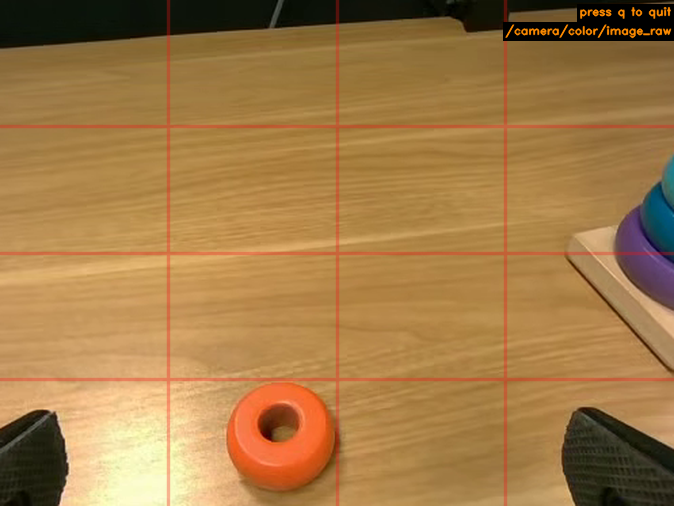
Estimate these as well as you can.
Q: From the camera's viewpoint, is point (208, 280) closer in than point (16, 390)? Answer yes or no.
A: no
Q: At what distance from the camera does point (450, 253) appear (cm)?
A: Along the camera's viewing axis, point (450, 253) is 31.4 centimeters out.
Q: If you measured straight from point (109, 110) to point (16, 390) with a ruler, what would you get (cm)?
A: A string stretched from point (109, 110) to point (16, 390) would measure 27.1 centimeters.
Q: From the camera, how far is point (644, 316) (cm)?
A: The depth at point (644, 316) is 26.1 centimeters.
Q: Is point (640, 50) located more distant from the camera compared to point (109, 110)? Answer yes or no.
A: yes
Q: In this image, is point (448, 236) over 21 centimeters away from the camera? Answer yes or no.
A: yes
